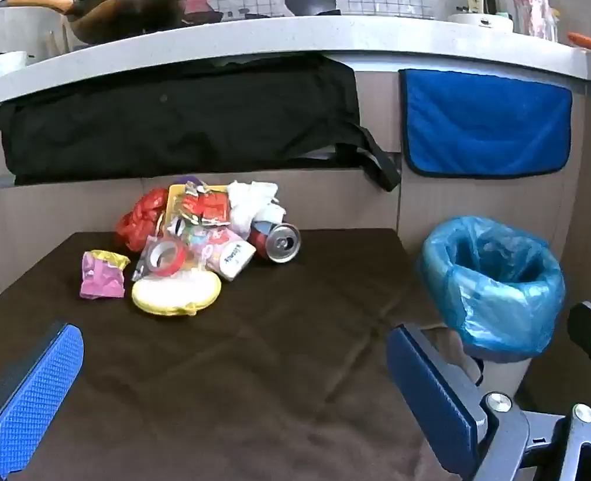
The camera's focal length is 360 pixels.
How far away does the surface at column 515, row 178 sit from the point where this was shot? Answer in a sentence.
The camera is separated from the surface at column 515, row 178 by 56cm.
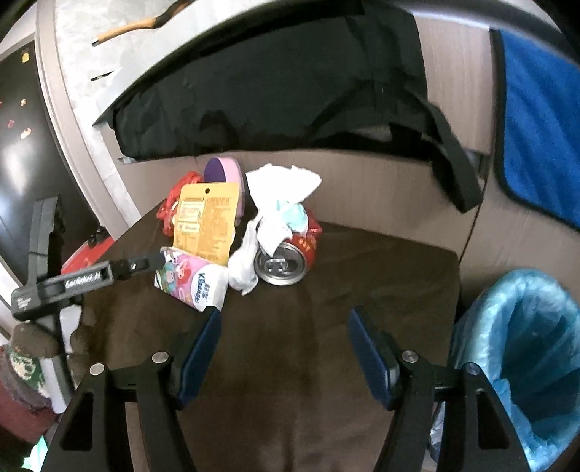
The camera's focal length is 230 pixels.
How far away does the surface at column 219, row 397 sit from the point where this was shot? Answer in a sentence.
The camera is separated from the surface at column 219, row 397 by 16cm.
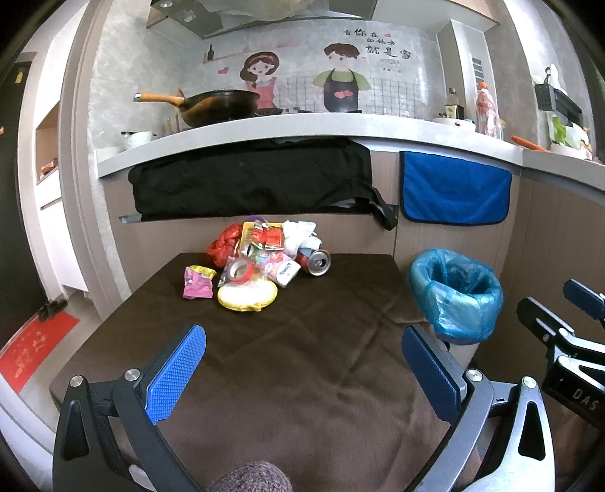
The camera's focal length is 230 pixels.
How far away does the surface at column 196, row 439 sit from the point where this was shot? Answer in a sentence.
The camera is separated from the surface at column 196, row 439 by 16cm.
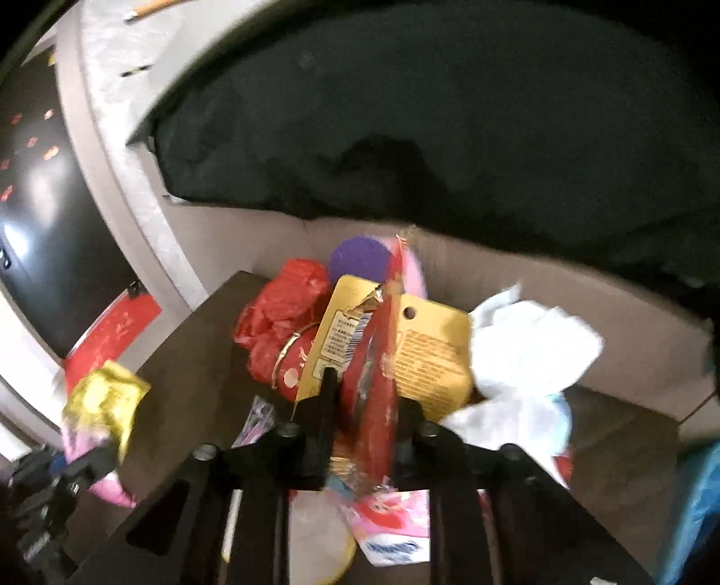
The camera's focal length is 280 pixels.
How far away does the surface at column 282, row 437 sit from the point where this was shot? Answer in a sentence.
The camera is separated from the surface at column 282, row 437 by 8cm.
